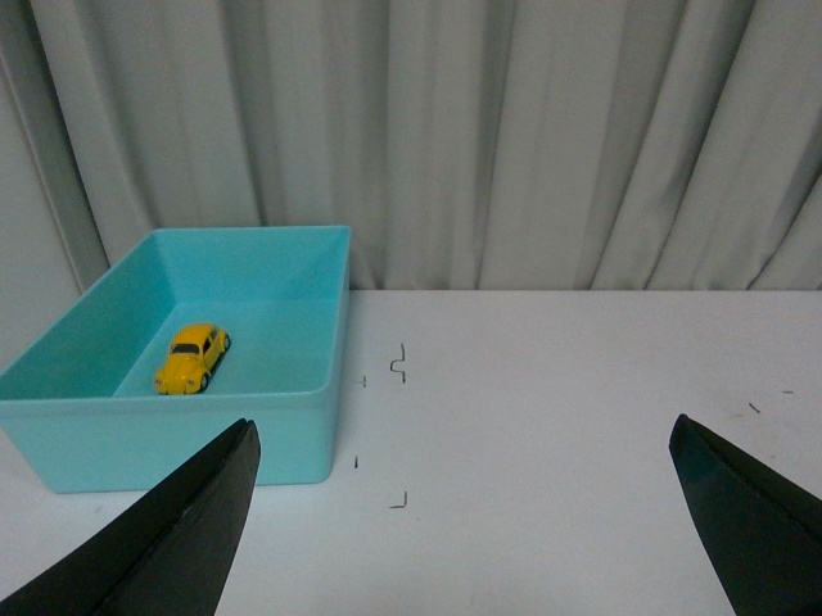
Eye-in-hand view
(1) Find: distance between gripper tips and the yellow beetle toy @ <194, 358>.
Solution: Around 44.6 centimeters
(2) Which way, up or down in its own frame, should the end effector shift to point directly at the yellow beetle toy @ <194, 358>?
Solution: Down
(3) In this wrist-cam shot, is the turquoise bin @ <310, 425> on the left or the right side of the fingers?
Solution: Left
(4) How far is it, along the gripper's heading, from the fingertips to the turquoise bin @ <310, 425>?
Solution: Around 19.9 centimeters
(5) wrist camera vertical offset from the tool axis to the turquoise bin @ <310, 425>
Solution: Down 18.0 centimeters
